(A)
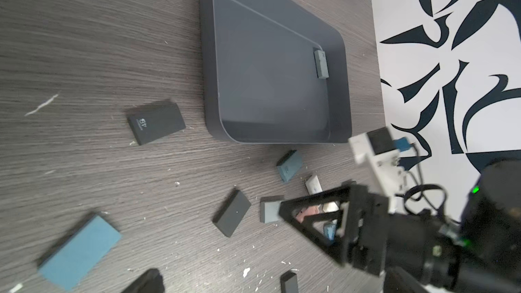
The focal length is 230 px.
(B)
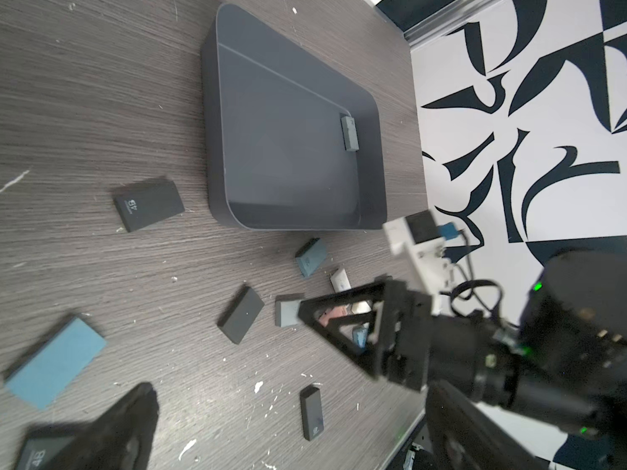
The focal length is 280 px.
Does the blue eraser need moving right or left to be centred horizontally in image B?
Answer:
Right
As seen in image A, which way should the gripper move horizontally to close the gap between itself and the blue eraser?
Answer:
Left
